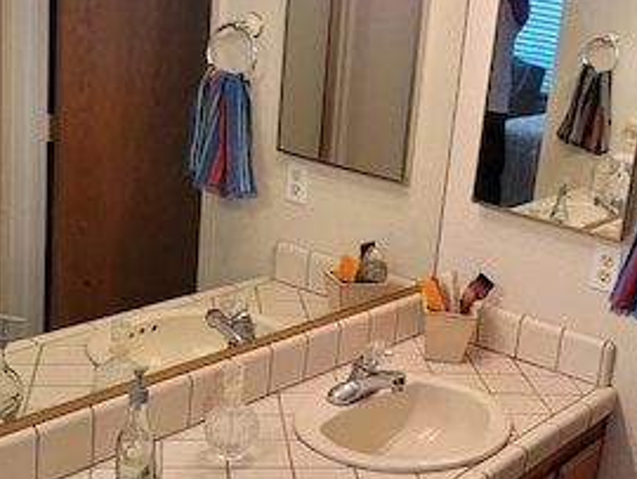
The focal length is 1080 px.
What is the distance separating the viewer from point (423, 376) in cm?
251

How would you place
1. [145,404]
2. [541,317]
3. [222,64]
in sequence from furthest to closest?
[541,317] > [222,64] > [145,404]

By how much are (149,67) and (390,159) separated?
784 mm

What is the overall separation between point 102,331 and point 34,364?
16 centimetres

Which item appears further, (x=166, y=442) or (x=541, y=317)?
(x=541, y=317)

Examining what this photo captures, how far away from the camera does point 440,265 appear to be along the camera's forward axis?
2.78 meters

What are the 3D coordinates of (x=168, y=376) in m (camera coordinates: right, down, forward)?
(-0.28, 0.26, 2.08)

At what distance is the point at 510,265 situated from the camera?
2.65 metres

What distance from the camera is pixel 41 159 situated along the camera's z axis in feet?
6.22

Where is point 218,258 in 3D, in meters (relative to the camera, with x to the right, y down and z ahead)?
(-0.20, 0.04, 2.26)

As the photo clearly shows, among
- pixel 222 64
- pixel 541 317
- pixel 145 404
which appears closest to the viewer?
pixel 145 404

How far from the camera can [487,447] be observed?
213 centimetres

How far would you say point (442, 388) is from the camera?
246 cm

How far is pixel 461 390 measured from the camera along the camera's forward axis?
2433 millimetres

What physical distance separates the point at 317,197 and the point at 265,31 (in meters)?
0.41

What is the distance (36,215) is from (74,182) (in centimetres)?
10

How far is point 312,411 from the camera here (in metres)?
2.24

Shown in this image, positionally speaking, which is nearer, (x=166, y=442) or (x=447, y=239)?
(x=166, y=442)

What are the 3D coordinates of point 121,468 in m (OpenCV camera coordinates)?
(-0.30, 0.36, 1.73)

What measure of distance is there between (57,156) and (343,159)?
2.64ft

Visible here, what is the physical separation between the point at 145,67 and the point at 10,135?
32cm

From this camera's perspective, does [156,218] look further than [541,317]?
No

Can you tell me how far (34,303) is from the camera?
1916mm
